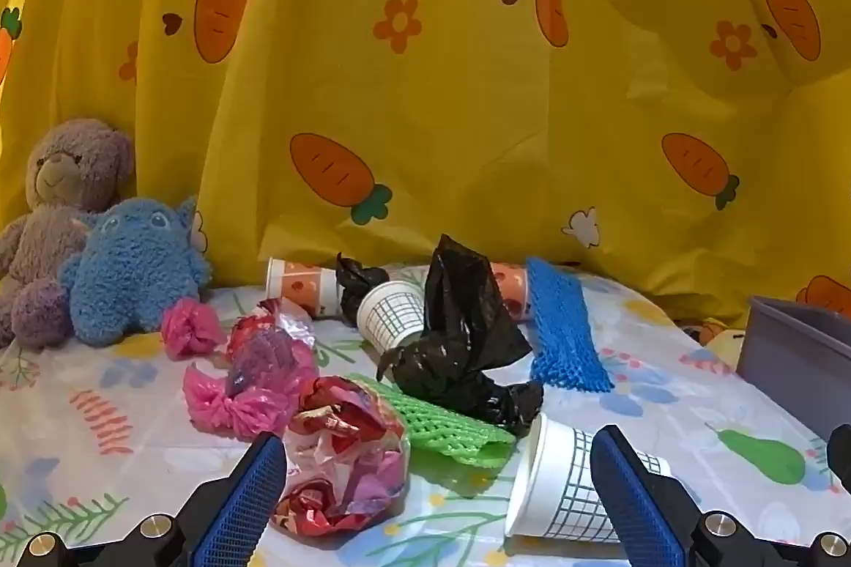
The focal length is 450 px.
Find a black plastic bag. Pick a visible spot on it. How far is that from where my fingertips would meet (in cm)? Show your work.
Where the fingertips would meet: at (437, 436), depth ≈ 13.1 cm
Black plastic bag: at (356, 278), depth ≈ 46.4 cm
Forward = object depth − fingertip depth = 46.4 − 13.1 = 33.3 cm
Right of the fingertips ≈ -8.6 cm
Down from the fingertips ≈ -7.8 cm
Distance = √(forward² + right² + down²) = √(33.3² + (-8.6)² + (-7.8)²) = 35.3 cm
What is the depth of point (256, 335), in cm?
28.4
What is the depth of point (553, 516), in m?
0.198
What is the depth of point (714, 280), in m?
0.666
